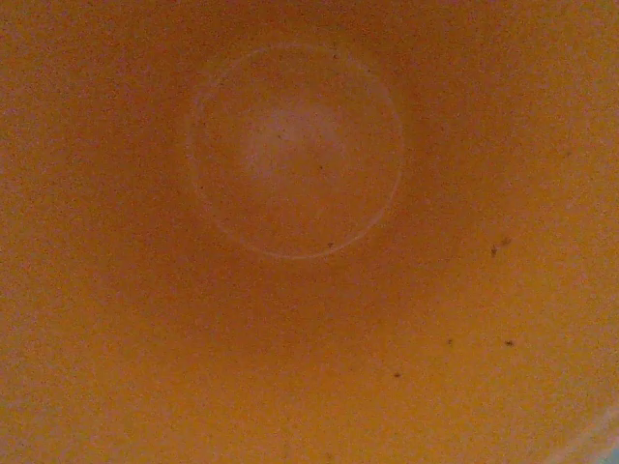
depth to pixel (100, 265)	69 mm
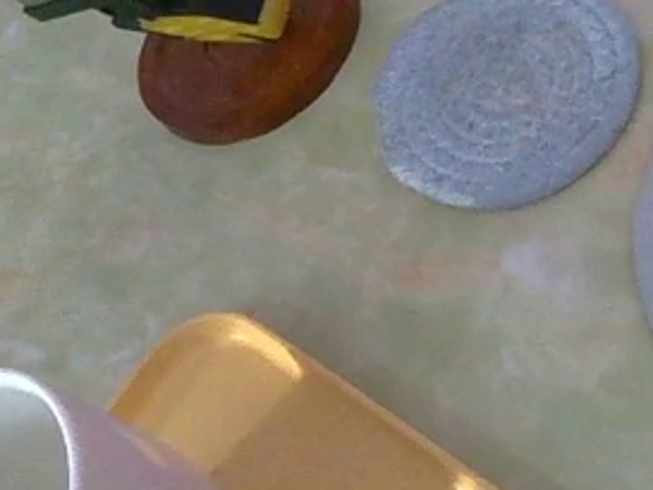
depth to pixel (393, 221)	348 mm
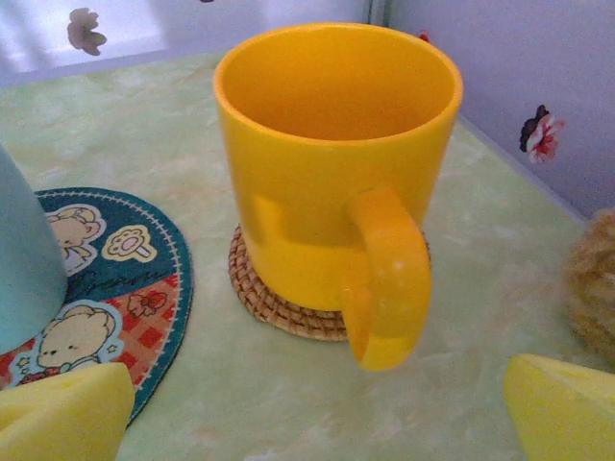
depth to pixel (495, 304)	183 mm
